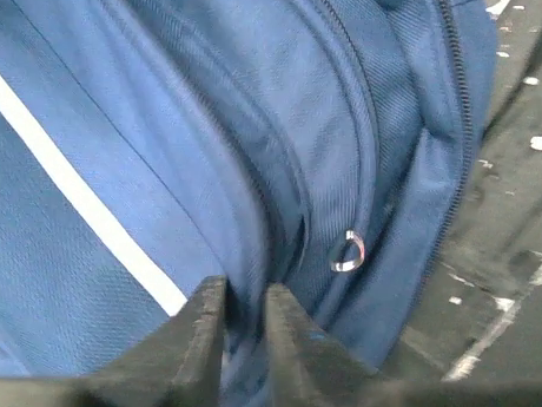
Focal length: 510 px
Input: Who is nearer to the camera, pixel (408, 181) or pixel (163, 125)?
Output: Pixel (163, 125).
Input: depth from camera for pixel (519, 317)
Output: ~26cm.
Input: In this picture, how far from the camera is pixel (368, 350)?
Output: ~22cm.
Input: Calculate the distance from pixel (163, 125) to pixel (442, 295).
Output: ~18cm.
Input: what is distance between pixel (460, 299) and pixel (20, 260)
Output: ~22cm.
